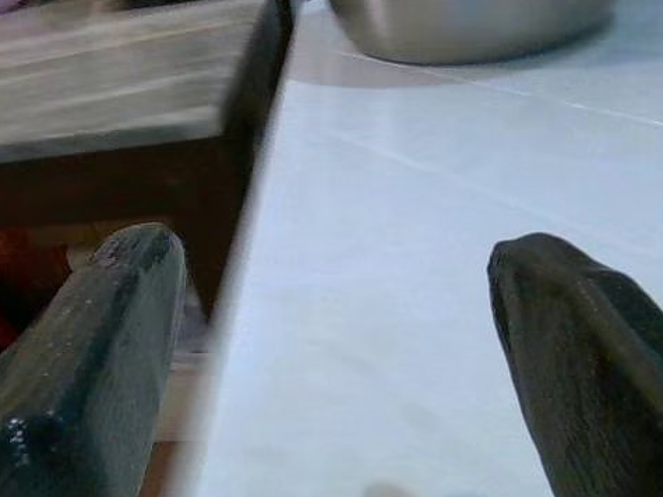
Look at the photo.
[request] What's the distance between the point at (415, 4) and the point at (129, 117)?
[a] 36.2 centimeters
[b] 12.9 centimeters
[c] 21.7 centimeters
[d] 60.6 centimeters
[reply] c
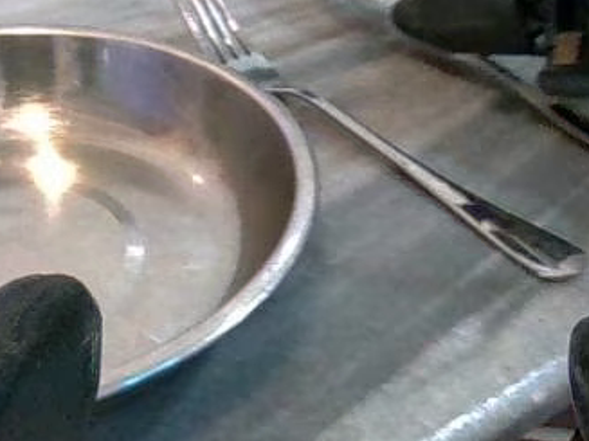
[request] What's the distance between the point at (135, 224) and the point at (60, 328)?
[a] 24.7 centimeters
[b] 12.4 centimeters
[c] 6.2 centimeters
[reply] b
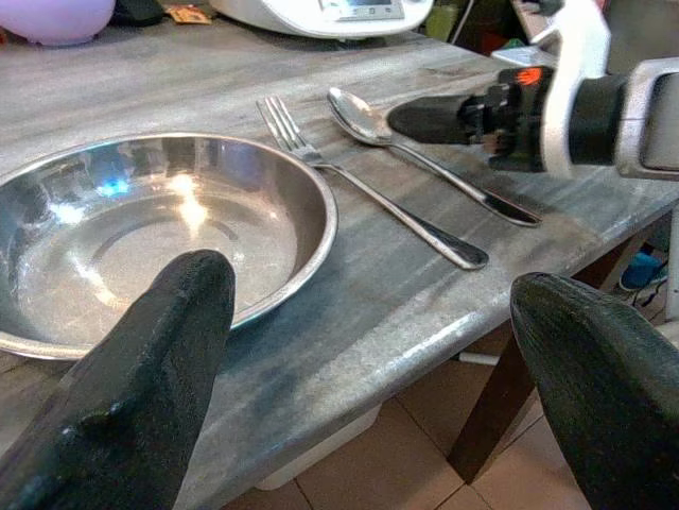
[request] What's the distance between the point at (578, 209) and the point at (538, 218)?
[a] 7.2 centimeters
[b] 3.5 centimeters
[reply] b
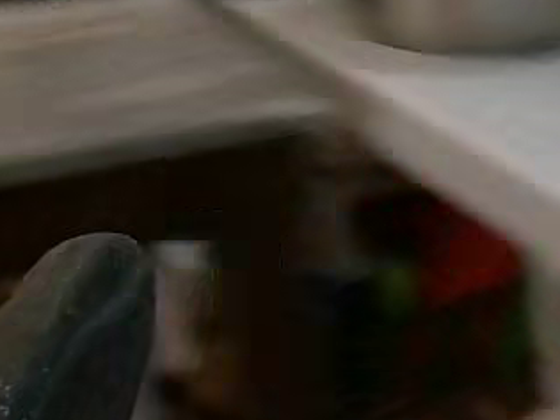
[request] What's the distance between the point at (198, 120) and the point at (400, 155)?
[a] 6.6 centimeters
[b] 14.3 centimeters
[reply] b
